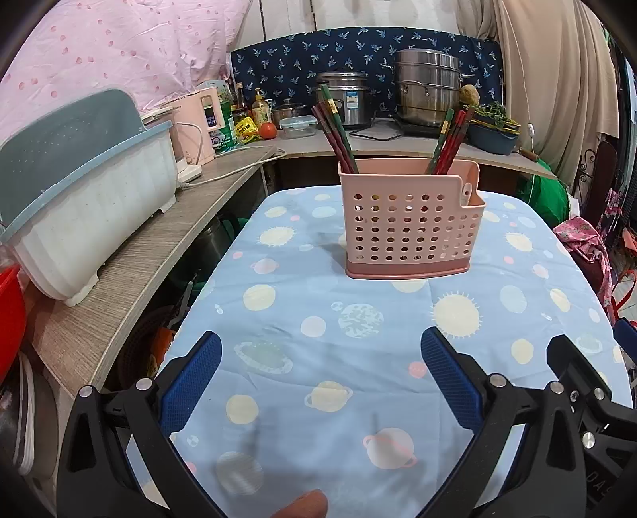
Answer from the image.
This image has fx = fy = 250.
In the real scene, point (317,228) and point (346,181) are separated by 191 mm, point to point.
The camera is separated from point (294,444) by 176 mm.
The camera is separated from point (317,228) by 436 mm.
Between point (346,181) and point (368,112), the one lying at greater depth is point (368,112).
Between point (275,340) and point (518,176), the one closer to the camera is point (275,340).
